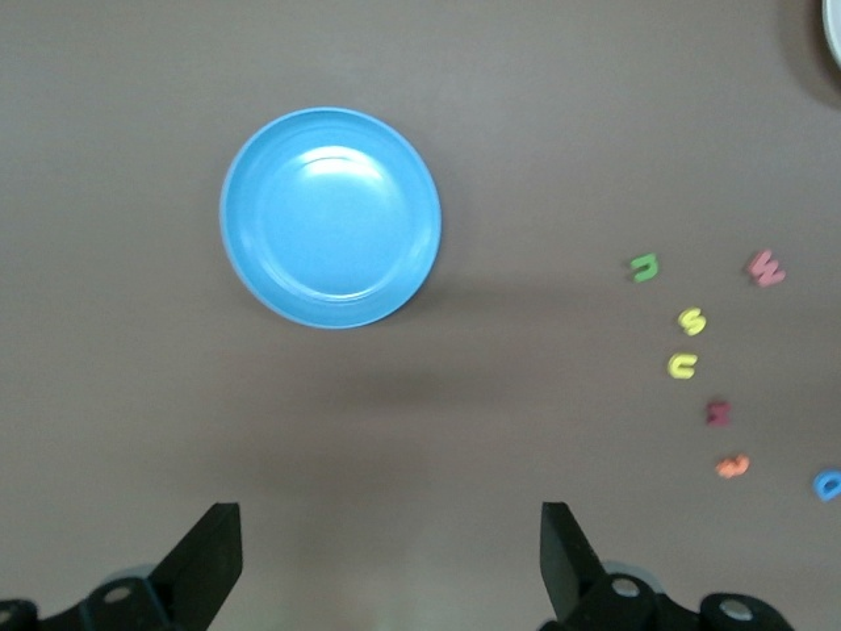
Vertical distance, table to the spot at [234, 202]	0.018m
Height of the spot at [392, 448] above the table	0.000m
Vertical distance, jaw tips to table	0.349m
